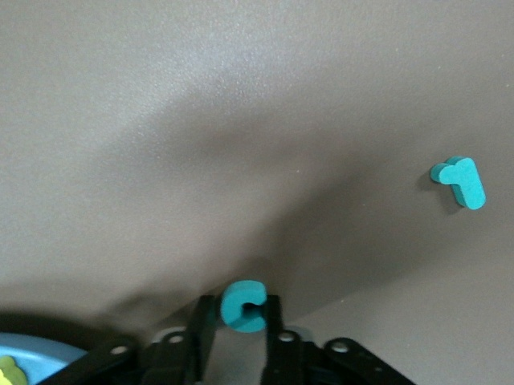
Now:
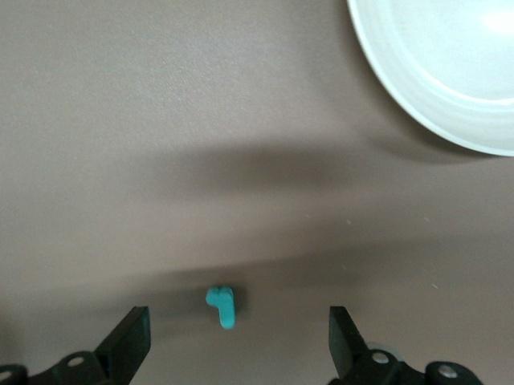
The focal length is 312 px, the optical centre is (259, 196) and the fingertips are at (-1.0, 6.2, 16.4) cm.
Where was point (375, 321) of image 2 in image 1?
out of view
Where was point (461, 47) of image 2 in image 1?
out of view
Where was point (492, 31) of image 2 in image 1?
out of view
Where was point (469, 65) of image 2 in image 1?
out of view
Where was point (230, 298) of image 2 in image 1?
[475, 169]
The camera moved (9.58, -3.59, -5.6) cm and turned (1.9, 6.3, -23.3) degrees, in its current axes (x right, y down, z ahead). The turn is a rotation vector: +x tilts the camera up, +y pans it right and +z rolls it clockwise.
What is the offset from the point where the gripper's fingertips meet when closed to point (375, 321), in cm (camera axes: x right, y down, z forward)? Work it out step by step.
Same point in image 1: out of view, so can't triangulate
Estimated depth ≈ 21.2 cm
Right of the camera = (x − centre x) × depth / focal length = (375 − 259) × 21.2 / 312 = 7.9 cm
Down from the camera = (y − centre y) × depth / focal length = (321 − 196) × 21.2 / 312 = 8.5 cm
Offset = (right, down, depth) − fingertips = (7.9, 8.5, 21.2) − (-1.0, 6.2, 16.4) = (8.9, 2.3, 4.8) cm
Between the fingers? no
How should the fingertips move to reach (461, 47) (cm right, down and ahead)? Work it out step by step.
Same point in image 1: out of view, so can't triangulate
Estimated depth ≈ 16.9 cm
Right of the camera ≈ 11.1 cm
Down from the camera ≈ -8.1 cm
Offset = (right, down, depth) − fingertips = (11.1, -8.1, 16.9) − (-1.0, 6.2, 16.4) = (12.1, -14.3, 0.5) cm
Between the fingers? no
